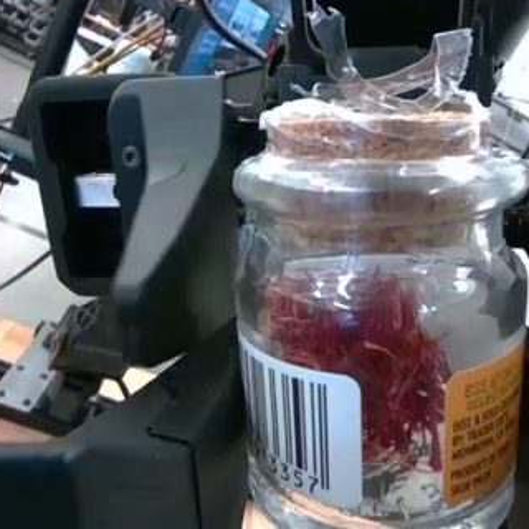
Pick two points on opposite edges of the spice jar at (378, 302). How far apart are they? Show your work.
True size ≈ 3.8 cm
Edges: (238, 302), (526, 302)
Size in pixels = 526 - 238 = 288 px
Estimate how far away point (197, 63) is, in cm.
91.1
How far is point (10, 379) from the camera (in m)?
0.655
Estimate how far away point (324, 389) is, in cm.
6.2
